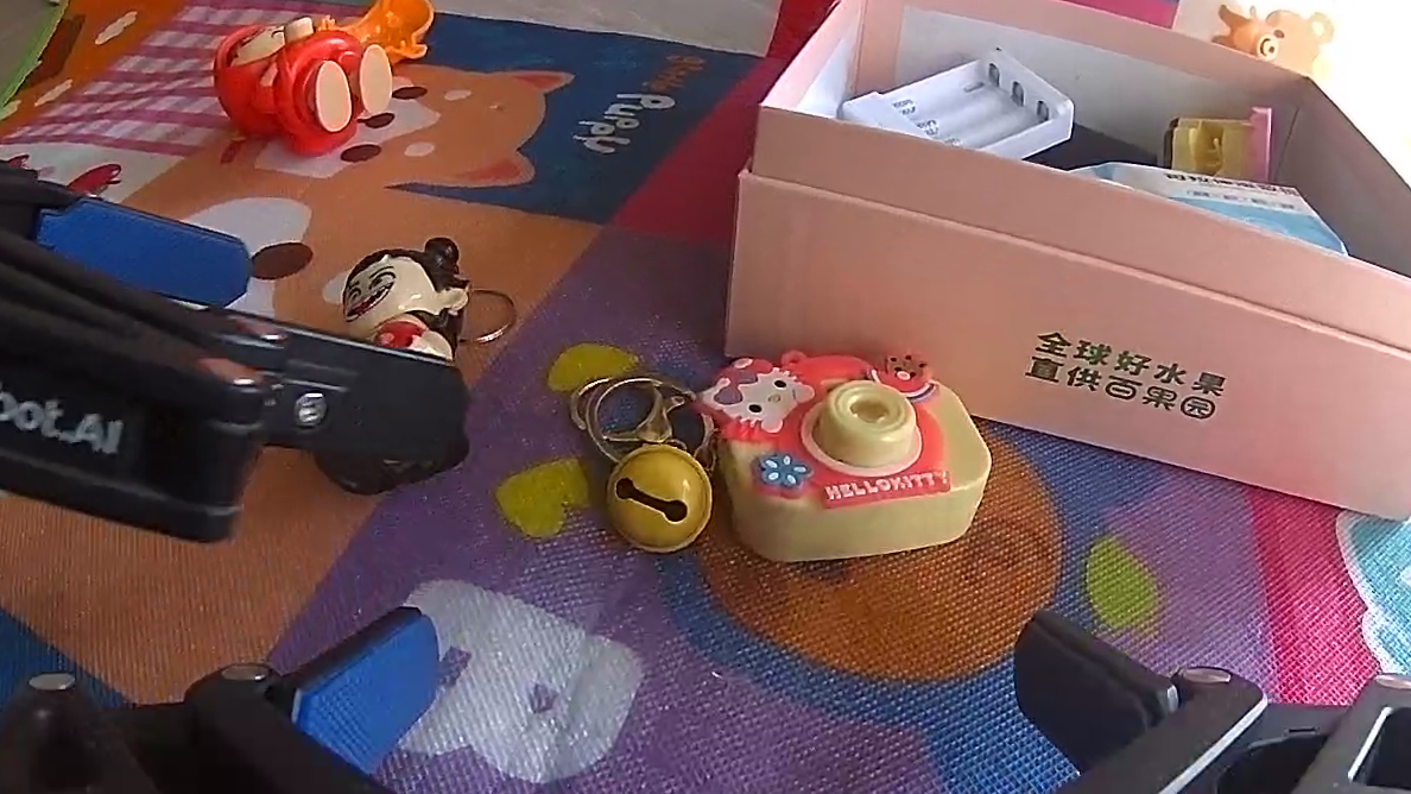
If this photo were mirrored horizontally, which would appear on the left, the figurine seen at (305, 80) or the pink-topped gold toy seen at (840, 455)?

The pink-topped gold toy

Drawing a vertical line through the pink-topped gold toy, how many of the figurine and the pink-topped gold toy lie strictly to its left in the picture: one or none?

One

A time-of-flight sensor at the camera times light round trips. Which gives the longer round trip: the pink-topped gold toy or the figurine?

The figurine

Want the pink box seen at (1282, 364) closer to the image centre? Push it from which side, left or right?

Right

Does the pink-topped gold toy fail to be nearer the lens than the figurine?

No

